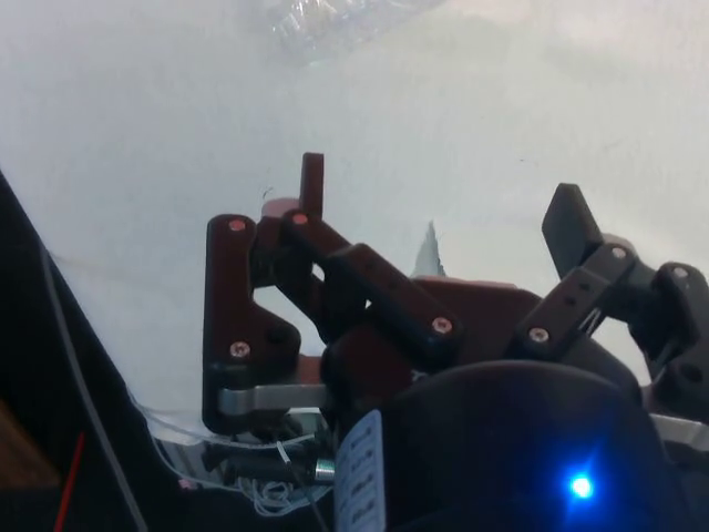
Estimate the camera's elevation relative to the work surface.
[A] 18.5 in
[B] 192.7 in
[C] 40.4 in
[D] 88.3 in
A
